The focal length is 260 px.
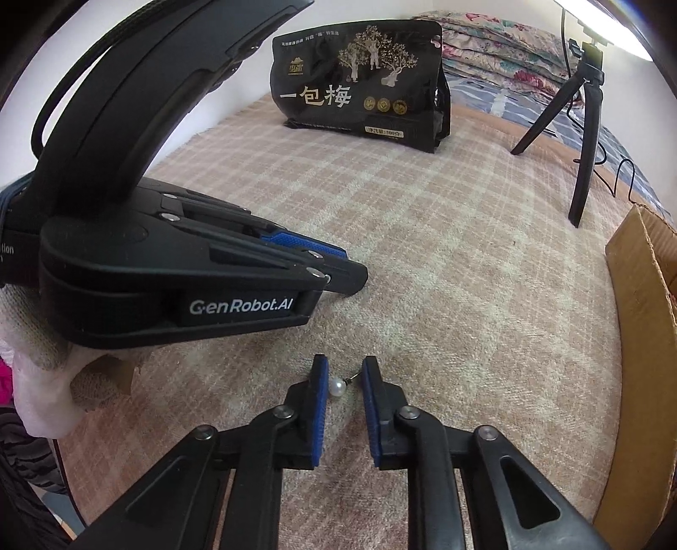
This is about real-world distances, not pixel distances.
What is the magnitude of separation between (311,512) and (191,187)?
323 millimetres

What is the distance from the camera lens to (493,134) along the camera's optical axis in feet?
0.872

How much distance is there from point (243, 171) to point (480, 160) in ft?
0.855

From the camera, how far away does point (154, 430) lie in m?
0.114

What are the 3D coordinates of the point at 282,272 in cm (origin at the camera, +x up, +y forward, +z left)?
(0.6, 7.0, 1.6)

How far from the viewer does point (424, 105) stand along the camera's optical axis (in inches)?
7.81

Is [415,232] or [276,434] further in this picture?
[415,232]

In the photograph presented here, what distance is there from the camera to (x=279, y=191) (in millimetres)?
218

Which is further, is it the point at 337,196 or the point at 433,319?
the point at 337,196

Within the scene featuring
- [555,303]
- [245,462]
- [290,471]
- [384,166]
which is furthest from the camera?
[384,166]

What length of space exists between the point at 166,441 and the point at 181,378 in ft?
0.138

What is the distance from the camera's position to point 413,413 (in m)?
0.075

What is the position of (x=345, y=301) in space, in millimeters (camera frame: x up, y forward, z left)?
(-4, 147, -3)

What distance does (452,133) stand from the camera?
10.38 inches

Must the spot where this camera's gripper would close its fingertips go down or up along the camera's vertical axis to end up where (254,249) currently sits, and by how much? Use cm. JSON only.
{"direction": "up", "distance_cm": 5.0}

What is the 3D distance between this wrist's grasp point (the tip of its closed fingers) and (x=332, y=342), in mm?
13

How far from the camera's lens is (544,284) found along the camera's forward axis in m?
0.136

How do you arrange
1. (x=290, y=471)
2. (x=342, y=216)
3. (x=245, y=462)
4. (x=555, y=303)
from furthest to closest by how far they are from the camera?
(x=342, y=216), (x=555, y=303), (x=290, y=471), (x=245, y=462)

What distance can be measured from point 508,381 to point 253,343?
14.0cm

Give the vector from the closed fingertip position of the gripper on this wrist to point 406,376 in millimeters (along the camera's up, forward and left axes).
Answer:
(-3, -10, -31)

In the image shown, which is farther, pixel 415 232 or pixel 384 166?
pixel 384 166

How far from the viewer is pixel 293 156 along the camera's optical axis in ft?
0.833

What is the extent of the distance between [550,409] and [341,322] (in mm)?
129

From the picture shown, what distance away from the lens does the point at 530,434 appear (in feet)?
0.296

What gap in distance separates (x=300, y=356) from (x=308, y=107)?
0.315 metres

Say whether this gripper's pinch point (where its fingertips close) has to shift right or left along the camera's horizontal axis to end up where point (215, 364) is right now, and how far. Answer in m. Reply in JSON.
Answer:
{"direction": "left", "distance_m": 0.074}

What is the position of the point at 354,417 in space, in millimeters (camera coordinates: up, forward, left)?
(-58, 111, -6)
